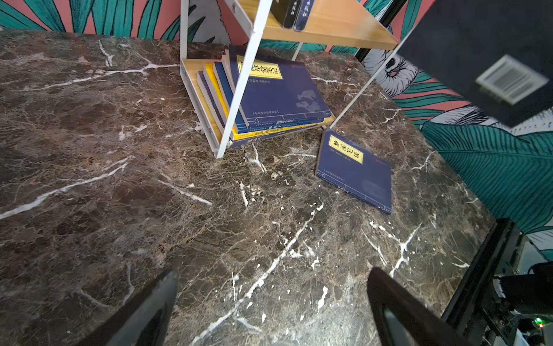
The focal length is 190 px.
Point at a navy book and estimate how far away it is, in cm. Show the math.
Location: (356, 171)
Edge pixels: (319, 150), (391, 189)
Apparent span = √((391 − 319)² + (189 − 150)²) = 82 px
Physical span ≈ 19.0 cm
Depth = focal length × physical span / apparent span = 190 × 19.0 / 82 = 44.0 cm
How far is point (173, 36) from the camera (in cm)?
45.6
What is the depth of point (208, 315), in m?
0.23
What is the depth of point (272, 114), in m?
0.32
